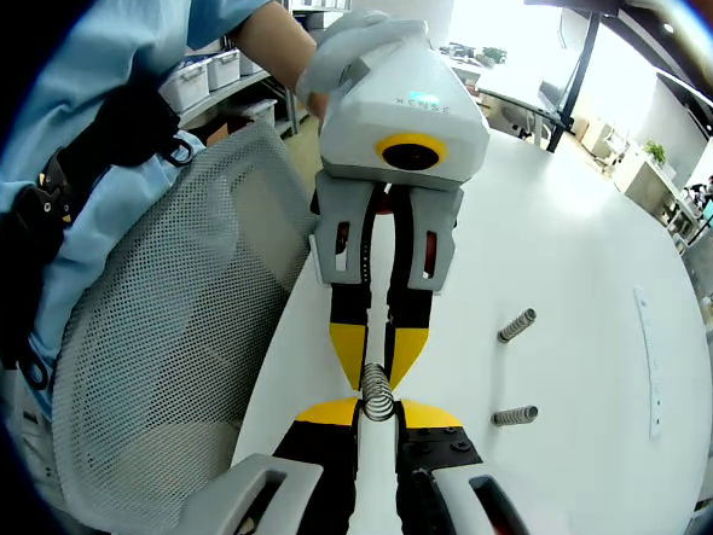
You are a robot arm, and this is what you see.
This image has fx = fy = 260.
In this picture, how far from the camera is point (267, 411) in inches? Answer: Approx. 7.7 inches
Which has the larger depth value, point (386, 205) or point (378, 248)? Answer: Point (378, 248)
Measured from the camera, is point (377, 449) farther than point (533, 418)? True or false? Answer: True
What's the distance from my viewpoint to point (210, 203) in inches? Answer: Approx. 8.7 inches
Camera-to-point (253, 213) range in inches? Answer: Approx. 10.6 inches
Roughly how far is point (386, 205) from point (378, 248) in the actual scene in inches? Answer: Approx. 5.3 inches
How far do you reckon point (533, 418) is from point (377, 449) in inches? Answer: Approx. 5.3 inches
